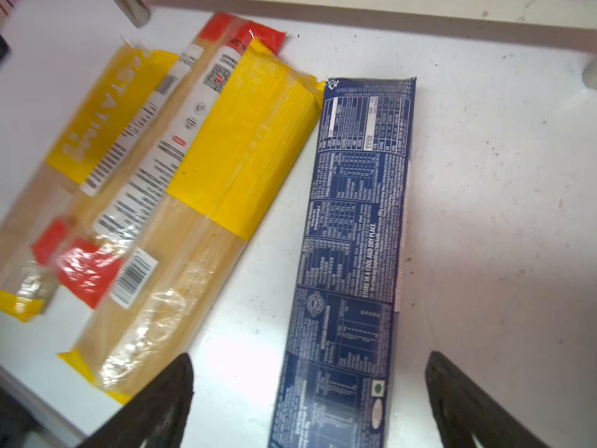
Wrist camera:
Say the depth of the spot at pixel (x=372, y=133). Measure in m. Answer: About 0.175 metres from the camera.
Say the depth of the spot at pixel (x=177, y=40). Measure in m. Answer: About 0.289 metres from the camera.
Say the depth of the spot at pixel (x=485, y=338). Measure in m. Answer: About 0.168 metres from the camera.
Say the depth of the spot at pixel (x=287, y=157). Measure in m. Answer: About 0.210 metres from the camera.
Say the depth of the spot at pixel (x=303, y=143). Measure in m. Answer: About 0.219 metres from the camera.
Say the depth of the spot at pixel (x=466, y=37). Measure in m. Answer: About 0.215 metres from the camera.
